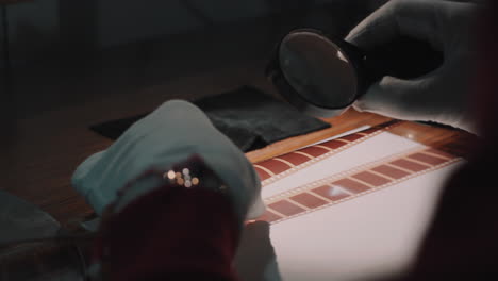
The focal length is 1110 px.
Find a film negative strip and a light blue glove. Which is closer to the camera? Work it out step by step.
Film negative strip: at (353, 183), depth ≈ 97.3 cm
Light blue glove: at (166, 151), depth ≈ 79.6 cm
Depths: 79.6 < 97.3
Answer: light blue glove
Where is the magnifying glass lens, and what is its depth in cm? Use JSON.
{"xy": [318, 69], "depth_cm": 87.0}
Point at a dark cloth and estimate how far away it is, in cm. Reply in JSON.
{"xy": [239, 118], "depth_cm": 123.4}
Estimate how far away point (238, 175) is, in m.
0.797
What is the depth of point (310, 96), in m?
0.872
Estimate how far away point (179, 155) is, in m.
0.791
